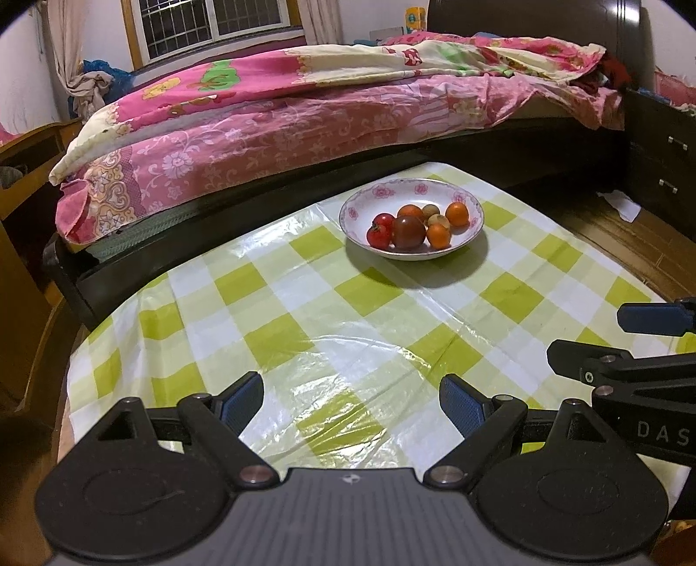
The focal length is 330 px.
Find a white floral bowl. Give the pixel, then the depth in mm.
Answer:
(472, 209), 382 mm

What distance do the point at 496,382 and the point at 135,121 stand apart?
554mm

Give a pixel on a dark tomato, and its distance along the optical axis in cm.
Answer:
[409,232], 35.0 cm

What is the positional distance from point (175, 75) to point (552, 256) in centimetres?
65.7

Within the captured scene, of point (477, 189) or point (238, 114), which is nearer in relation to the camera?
point (238, 114)

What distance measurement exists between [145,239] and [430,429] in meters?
0.443

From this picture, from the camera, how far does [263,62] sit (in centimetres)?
42.6

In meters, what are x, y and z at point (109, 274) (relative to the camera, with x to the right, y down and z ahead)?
(-0.346, -0.038, 0.372)

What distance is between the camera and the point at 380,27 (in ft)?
7.166

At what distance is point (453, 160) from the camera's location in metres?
0.564

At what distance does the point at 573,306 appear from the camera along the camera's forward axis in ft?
0.941

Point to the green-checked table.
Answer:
(279, 331)

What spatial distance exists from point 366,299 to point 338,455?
0.547 ft

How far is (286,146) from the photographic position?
42.2cm

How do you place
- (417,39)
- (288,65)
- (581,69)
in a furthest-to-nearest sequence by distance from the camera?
(417,39) → (581,69) → (288,65)

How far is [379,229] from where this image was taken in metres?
0.357

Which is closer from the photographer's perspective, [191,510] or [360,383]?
[191,510]

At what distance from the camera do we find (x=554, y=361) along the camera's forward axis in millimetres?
143

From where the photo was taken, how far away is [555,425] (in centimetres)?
7.2

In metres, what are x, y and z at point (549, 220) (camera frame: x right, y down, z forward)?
(0.284, -0.114, 0.387)

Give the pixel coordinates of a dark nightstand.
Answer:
[666, 161]
